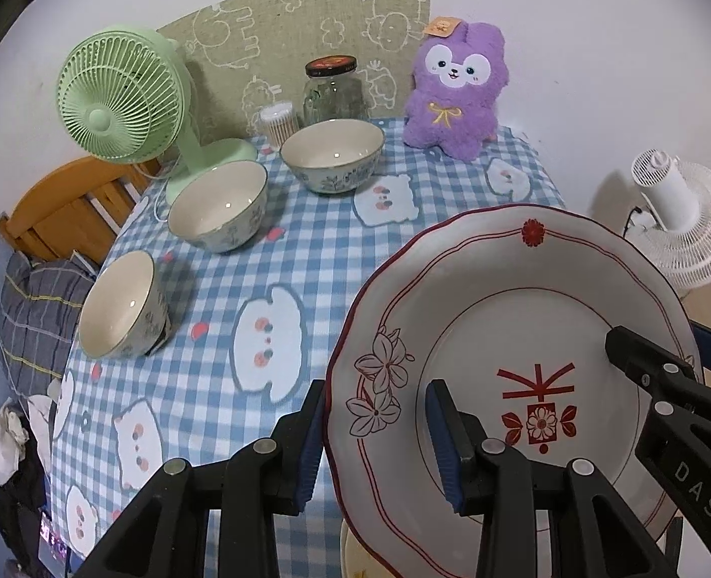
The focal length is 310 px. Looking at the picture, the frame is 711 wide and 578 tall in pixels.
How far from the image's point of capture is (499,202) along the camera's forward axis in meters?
0.35

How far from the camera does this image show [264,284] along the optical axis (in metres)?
0.32

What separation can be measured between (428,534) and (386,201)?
34.5 centimetres

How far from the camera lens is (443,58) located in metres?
0.32

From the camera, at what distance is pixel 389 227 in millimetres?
343

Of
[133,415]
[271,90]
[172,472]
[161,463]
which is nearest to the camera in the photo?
[172,472]

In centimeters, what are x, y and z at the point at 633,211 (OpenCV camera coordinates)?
(52.2, -16.0, 39.4)

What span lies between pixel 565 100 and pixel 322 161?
1.491ft

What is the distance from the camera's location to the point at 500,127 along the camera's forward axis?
44.7 centimetres

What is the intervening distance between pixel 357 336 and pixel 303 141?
33.8 cm

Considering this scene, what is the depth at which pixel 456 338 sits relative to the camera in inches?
5.17

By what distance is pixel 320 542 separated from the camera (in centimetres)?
18.1

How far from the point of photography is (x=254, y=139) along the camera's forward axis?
50.4cm

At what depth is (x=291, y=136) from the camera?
361 millimetres

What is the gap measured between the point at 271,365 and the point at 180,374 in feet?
0.35

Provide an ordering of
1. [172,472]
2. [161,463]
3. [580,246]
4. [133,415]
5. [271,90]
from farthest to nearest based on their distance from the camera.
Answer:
[271,90], [133,415], [161,463], [580,246], [172,472]

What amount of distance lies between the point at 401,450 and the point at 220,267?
0.31 meters

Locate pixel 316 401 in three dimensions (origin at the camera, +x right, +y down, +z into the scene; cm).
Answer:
(-1.4, 3.9, 10.2)

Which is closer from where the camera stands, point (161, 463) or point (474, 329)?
point (474, 329)

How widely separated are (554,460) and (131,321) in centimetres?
39.5

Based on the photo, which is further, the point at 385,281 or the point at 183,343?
the point at 183,343

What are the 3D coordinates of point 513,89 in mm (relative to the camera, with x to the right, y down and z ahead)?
(261, -350, 399)

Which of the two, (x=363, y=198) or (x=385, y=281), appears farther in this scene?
(x=363, y=198)
